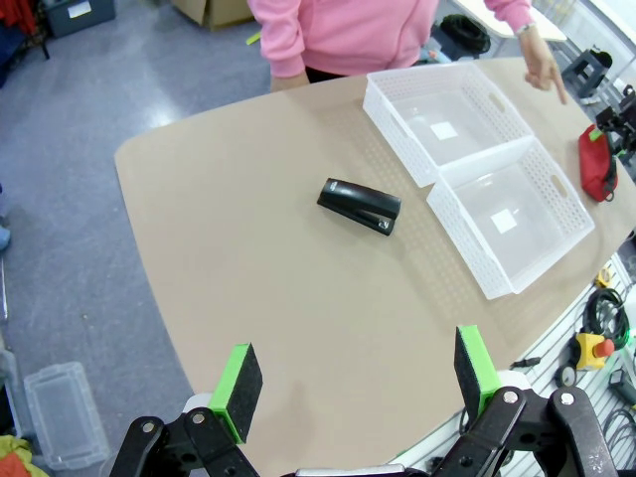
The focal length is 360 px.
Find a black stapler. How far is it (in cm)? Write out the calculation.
Pixel: (372, 208)
Opposite edges: (323, 189), (396, 218)
Apparent size = √((396 - 323)² + (218 - 189)²) = 79 px
Real size ≈ 11.0 cm
Depth = focal length · real size / apparent size = 360 · 11.0 / 79 = 50.1 cm
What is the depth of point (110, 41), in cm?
188.3
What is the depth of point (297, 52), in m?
0.626
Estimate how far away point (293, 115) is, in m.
0.598
